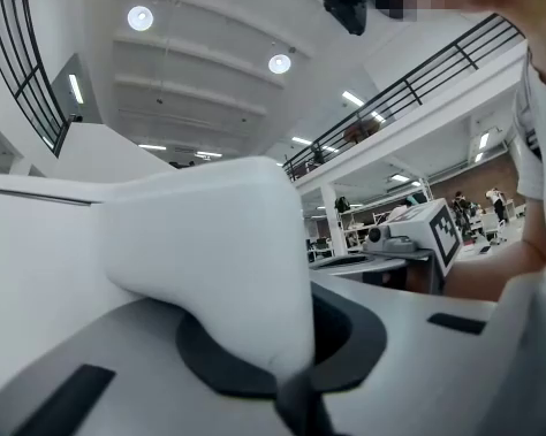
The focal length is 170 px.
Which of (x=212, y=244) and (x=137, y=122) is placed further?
(x=137, y=122)

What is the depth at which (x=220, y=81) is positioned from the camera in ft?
12.360

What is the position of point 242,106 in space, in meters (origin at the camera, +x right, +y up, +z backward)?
(-0.972, 3.435, -4.634)

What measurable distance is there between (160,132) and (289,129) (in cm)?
458.2

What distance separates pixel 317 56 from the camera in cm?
317.4

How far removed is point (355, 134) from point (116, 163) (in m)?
4.889

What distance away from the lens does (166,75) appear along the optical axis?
3193mm

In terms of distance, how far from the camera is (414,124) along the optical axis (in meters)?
2.233

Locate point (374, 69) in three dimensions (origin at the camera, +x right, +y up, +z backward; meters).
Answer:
(2.231, 3.109, -2.556)

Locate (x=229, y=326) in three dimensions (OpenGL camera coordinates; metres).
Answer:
(-0.019, -0.050, -0.074)

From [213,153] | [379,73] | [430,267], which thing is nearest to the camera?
[430,267]

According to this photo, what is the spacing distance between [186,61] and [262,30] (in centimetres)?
205.7

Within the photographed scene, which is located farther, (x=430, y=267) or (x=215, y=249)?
(x=430, y=267)

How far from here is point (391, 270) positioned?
0.482ft

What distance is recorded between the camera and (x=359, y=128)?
3243 mm

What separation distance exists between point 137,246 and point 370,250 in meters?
0.246

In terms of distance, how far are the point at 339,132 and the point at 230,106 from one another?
3.365 meters

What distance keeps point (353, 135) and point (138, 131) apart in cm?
678.1

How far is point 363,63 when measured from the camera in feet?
9.094

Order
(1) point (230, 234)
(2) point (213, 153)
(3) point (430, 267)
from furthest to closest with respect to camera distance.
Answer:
(2) point (213, 153) → (3) point (430, 267) → (1) point (230, 234)

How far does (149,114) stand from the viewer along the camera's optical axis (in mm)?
4164

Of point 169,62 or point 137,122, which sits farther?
point 137,122

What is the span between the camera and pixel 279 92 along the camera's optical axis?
4412 mm
